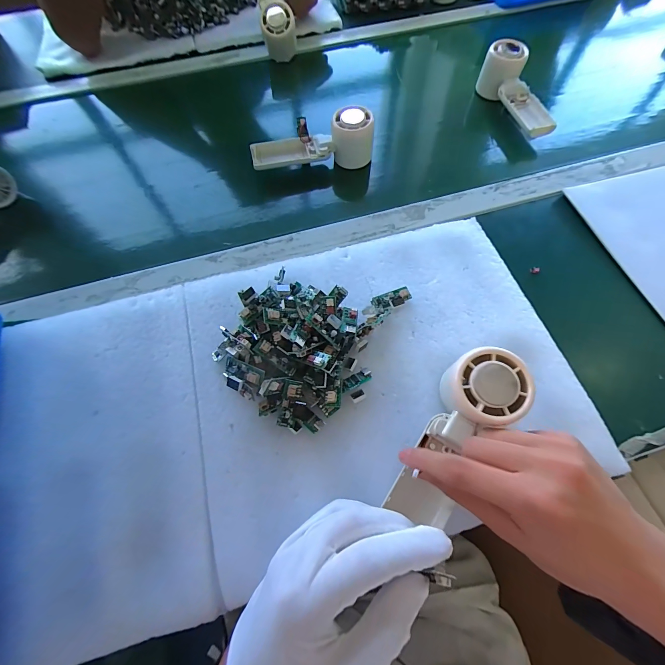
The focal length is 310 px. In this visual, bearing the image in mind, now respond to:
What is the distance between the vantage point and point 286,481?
0.244 metres

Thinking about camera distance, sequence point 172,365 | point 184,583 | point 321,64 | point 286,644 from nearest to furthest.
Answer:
1. point 286,644
2. point 184,583
3. point 172,365
4. point 321,64

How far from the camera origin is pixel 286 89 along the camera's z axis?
24.02 inches

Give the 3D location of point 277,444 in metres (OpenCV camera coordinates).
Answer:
(-0.045, 0.092, 0.252)

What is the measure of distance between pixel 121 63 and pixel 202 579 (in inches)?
29.42

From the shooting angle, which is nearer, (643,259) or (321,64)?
(643,259)

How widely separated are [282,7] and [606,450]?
71.7cm

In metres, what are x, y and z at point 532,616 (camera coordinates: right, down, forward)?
(0.236, 0.335, 0.365)

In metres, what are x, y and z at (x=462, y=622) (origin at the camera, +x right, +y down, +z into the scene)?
(0.136, 0.304, 0.324)

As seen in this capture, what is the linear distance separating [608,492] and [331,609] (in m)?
0.171

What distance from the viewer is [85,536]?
0.240m

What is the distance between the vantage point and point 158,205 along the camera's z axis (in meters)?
1.369

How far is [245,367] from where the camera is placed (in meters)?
0.254

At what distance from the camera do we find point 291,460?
0.820 feet

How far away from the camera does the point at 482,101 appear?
51.0 centimetres

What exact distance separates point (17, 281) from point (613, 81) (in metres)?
1.366

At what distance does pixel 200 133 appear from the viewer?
0.770 m

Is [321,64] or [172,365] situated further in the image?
[321,64]

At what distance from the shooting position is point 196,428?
0.852 feet

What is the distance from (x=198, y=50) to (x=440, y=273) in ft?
1.996

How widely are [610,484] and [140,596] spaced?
0.327 m

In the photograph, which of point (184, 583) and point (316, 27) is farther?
point (316, 27)

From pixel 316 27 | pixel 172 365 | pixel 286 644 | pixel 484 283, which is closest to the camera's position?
pixel 286 644
